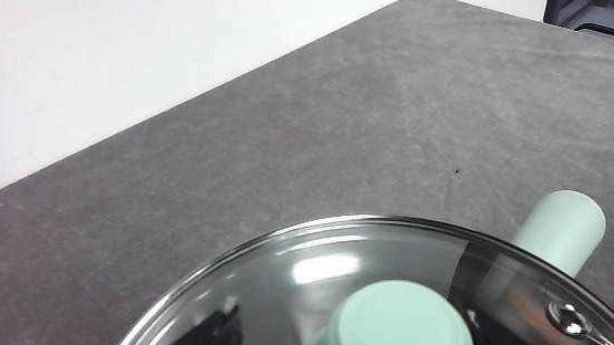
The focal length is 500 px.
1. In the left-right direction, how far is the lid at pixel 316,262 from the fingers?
12 mm to the left.
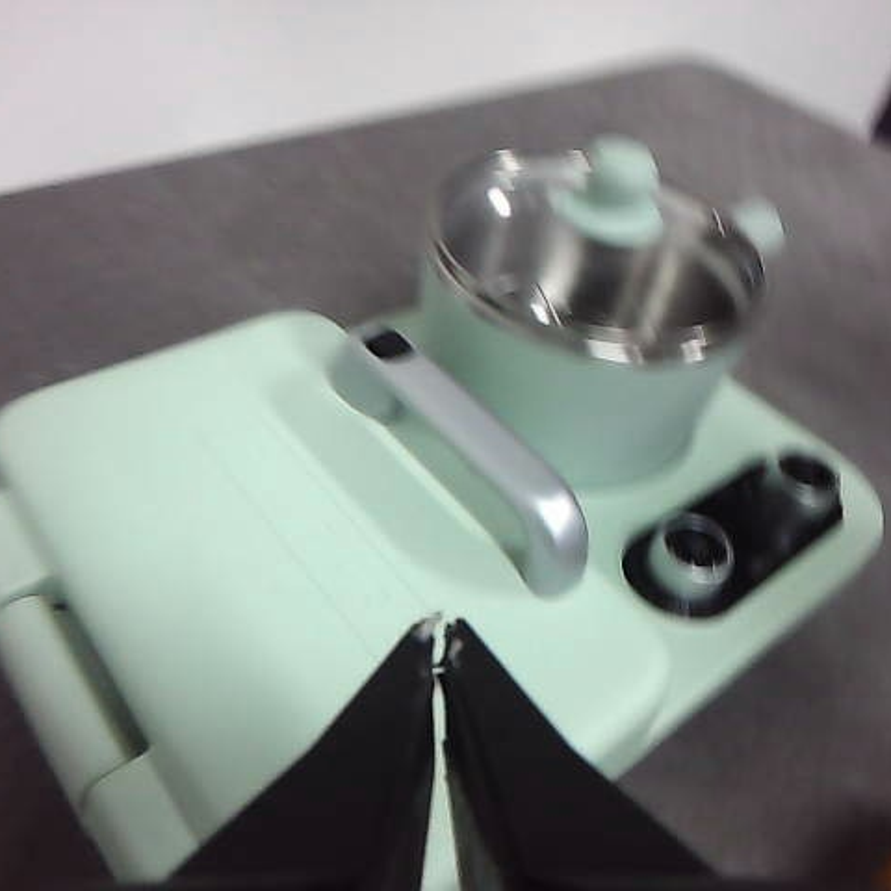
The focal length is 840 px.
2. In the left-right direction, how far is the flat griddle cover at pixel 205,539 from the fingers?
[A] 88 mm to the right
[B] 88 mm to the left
[B] 88 mm to the left
